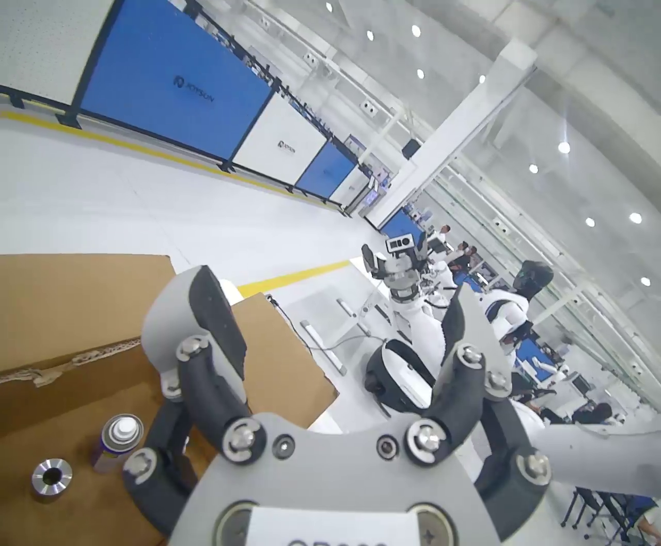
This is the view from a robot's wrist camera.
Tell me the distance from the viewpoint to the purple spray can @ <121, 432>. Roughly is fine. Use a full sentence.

Looking through the camera, the purple spray can @ <121, 432> is about 0.3 meters away.

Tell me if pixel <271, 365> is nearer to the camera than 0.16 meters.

no

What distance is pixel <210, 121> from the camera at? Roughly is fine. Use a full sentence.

Pixel <210, 121> appears at a camera distance of 2.3 meters.

